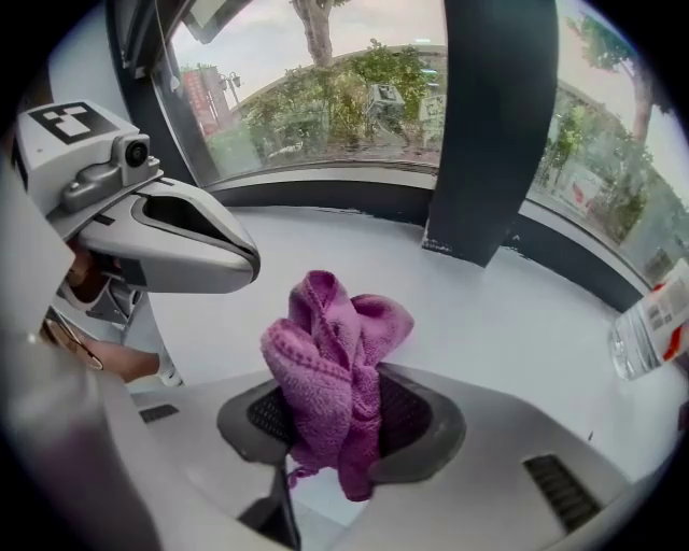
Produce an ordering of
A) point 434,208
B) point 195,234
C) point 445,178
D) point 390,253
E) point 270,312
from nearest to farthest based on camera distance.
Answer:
1. point 195,234
2. point 445,178
3. point 434,208
4. point 270,312
5. point 390,253

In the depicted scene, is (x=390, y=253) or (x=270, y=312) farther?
(x=390, y=253)

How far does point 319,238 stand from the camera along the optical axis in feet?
0.690

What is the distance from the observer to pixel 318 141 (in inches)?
9.71

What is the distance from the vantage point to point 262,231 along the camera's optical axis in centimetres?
25.0

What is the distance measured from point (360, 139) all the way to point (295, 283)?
25.2cm

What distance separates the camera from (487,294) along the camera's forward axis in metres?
0.125

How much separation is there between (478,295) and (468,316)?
0.027 m

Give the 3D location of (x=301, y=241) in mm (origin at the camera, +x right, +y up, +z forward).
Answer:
(-57, 52, 213)

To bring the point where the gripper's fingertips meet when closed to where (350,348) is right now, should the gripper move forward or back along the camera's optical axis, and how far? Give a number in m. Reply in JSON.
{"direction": "back", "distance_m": 0.026}

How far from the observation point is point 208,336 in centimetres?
14.4

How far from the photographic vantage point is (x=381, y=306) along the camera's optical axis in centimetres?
11.1

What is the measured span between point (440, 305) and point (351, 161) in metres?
0.265

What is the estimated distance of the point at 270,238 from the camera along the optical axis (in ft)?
0.763

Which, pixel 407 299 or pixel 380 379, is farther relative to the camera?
pixel 407 299

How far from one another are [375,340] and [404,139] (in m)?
0.272

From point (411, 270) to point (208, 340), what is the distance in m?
0.228

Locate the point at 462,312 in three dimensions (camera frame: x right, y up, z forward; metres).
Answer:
(0.102, -0.028, 0.120)

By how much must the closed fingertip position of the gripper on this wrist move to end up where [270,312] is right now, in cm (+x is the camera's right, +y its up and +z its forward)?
(-6.5, 2.0, 4.5)

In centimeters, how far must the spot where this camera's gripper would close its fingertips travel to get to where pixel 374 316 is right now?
3.9

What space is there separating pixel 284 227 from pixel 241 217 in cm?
15.3

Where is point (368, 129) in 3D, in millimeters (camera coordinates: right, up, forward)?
(39, 235, 199)

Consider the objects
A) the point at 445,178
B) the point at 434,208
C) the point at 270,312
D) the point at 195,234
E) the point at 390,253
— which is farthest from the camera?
the point at 390,253

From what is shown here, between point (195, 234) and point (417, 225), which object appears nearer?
point (195, 234)

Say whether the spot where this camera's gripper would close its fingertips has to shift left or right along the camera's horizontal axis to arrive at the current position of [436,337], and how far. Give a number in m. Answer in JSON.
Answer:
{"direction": "right", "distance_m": 0.079}

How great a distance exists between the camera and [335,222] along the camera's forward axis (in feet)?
0.746

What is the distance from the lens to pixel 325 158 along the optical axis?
0.265 m
